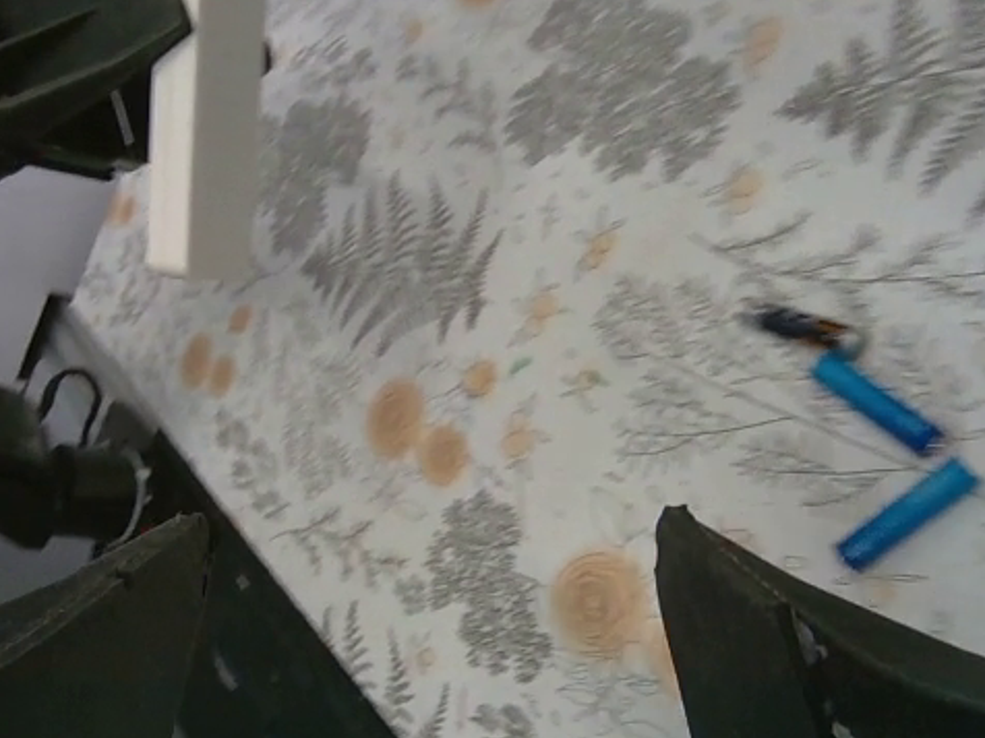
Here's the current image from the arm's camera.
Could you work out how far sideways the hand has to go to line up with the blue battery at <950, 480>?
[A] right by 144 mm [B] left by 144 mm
A
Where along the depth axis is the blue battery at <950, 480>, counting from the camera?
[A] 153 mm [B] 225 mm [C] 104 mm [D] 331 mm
B
